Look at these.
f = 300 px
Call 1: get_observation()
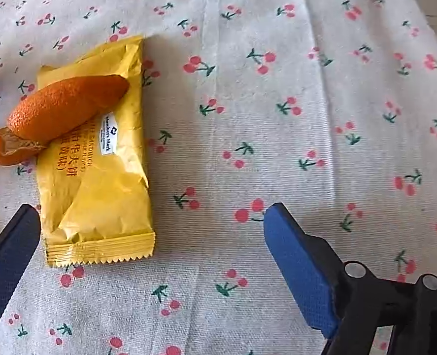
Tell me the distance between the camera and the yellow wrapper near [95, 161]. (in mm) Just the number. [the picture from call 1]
148

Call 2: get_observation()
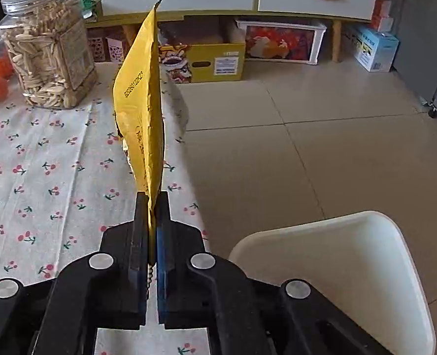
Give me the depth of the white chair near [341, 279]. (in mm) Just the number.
426

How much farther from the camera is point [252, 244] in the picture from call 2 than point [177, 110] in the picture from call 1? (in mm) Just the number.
162

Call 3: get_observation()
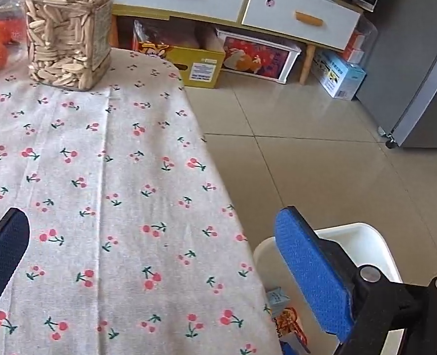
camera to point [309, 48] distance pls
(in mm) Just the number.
1075

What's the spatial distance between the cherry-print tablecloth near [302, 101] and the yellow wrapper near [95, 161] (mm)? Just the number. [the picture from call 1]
111

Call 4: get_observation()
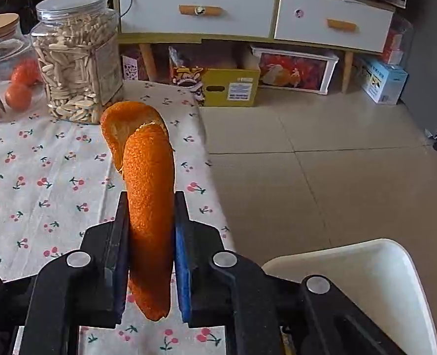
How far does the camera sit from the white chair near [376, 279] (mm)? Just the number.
372

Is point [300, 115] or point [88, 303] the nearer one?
point [88, 303]

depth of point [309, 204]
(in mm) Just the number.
741

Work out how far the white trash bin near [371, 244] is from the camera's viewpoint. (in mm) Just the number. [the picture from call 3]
392

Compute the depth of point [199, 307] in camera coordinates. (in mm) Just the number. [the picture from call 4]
72

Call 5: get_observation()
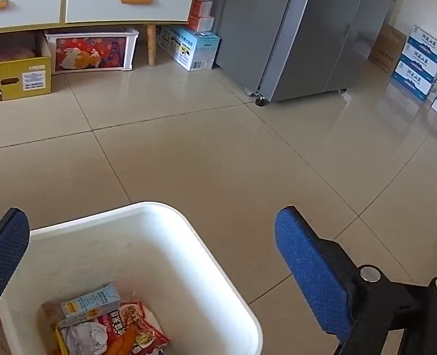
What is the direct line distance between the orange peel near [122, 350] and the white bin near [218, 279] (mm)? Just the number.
215

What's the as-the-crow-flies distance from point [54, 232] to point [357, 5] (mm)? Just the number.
1367

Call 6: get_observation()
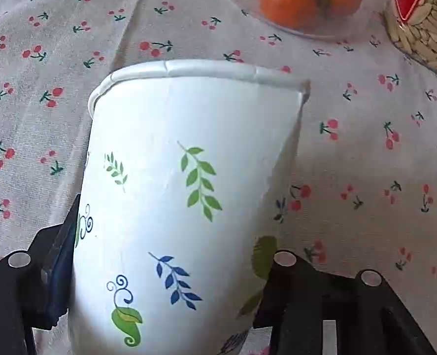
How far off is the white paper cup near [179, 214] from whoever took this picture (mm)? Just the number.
65

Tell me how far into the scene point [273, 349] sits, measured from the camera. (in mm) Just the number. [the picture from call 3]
205

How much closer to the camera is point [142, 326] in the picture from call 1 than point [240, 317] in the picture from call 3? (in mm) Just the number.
90

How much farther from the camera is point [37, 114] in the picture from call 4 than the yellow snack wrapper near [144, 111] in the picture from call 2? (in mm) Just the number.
232

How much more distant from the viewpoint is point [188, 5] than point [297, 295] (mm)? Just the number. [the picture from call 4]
703

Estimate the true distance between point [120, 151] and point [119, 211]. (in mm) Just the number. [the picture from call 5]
475

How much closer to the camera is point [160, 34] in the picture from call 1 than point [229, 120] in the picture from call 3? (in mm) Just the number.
722

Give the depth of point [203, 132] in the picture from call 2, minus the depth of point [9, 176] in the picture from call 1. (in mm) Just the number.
644

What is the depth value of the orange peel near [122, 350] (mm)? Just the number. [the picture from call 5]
390

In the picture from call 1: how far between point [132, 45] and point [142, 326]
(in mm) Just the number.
150

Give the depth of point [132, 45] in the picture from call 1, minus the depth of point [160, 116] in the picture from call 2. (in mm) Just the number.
42

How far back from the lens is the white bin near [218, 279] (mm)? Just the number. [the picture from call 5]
320

